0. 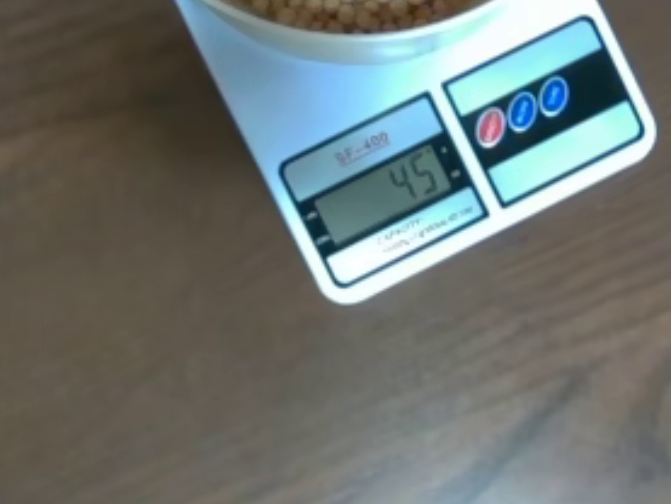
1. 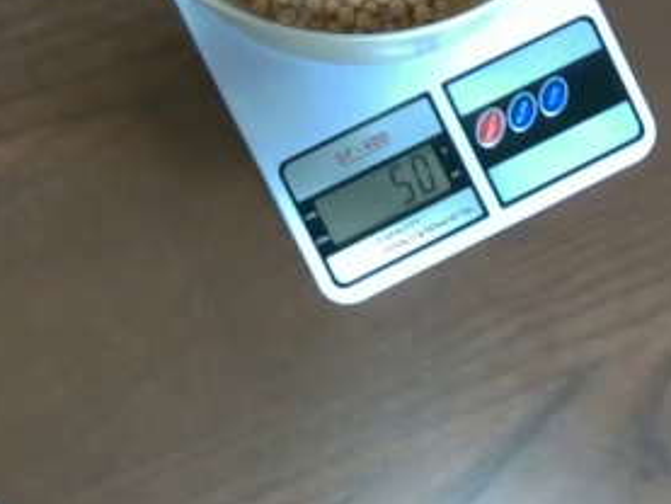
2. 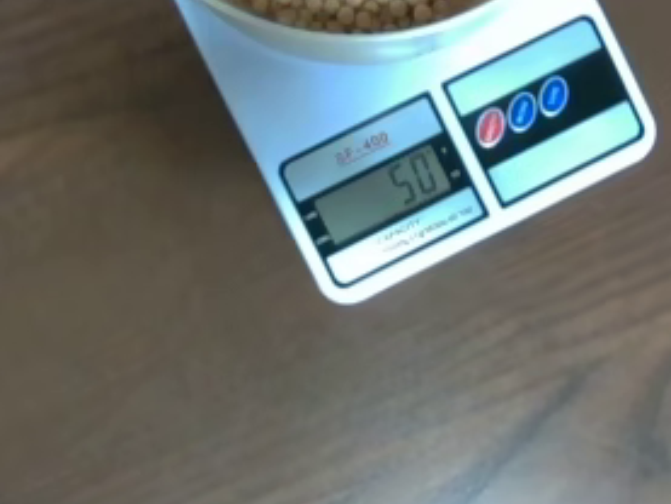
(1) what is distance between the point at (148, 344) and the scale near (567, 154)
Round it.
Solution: About 19 cm
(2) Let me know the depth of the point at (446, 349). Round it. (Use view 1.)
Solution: About 32 cm
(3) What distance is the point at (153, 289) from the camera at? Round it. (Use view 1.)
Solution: About 33 cm
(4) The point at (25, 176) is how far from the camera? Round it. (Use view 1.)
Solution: About 34 cm
